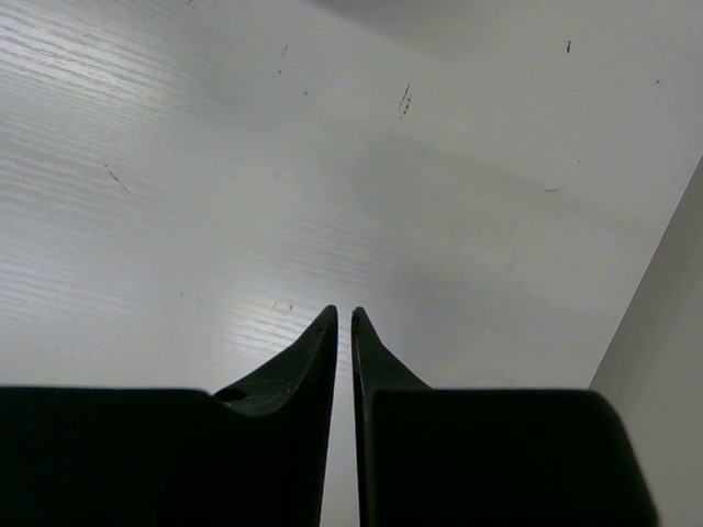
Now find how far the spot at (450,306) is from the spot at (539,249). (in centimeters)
7.4
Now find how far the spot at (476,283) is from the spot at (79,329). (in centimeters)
23.9
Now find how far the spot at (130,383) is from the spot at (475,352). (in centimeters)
22.4
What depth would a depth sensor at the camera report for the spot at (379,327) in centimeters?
28.1
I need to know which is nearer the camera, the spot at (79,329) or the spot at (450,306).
spot at (79,329)
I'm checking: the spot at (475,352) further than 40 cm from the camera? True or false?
false
